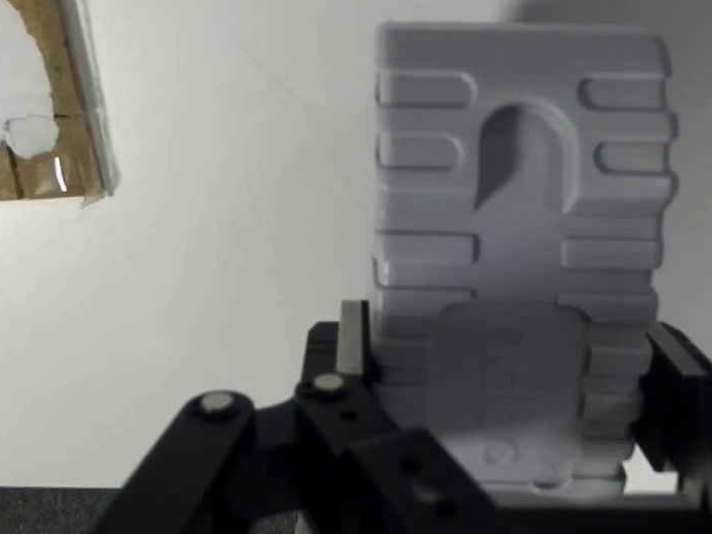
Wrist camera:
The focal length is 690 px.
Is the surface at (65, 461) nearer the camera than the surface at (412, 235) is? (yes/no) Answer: no
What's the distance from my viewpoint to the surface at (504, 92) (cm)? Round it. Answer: About 13 centimeters.
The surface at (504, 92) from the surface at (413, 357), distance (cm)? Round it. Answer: The distance is about 6 centimeters.
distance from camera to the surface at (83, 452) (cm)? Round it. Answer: About 27 centimeters.
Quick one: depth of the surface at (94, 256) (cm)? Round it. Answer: Maybe 23 centimeters.
